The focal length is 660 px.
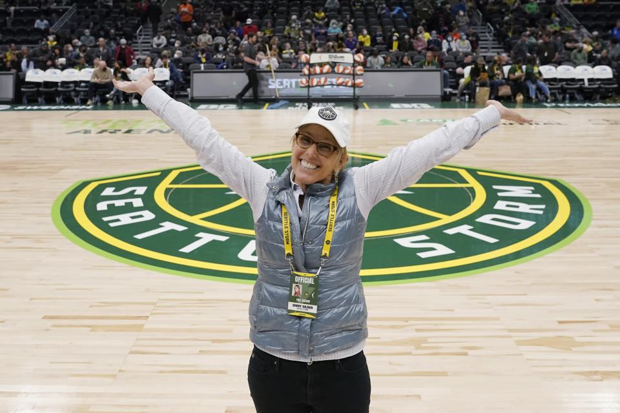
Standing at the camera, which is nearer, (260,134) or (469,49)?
(260,134)

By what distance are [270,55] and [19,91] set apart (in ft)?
21.9

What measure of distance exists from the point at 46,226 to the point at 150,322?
2.67 metres

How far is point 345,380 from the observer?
2.08m

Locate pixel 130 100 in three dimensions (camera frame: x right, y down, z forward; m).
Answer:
(-4.68, -2.78, 17.25)

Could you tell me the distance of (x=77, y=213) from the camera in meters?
6.89

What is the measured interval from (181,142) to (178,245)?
5.47 m

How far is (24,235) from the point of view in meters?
6.21

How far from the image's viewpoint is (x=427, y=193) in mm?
7652

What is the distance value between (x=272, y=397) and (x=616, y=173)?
7.79 metres

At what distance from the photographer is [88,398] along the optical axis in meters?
3.44

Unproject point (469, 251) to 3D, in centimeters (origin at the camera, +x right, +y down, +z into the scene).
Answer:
(138, 39, 572)

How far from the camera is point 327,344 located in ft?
6.71

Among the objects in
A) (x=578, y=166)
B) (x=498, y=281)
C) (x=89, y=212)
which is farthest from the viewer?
(x=578, y=166)

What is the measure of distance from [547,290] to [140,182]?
16.8ft

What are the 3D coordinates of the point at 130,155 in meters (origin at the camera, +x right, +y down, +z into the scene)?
(-2.66, -0.75, 9.81)

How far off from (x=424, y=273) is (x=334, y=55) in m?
10.5

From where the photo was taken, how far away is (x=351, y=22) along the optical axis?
2128cm

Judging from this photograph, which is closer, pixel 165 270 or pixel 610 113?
pixel 165 270

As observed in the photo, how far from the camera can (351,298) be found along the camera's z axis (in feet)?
6.89

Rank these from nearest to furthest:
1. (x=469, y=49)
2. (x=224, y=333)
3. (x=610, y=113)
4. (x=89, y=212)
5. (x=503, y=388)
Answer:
(x=503, y=388)
(x=224, y=333)
(x=89, y=212)
(x=610, y=113)
(x=469, y=49)

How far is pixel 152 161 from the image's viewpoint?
30.9 feet

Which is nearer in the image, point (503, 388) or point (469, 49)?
point (503, 388)
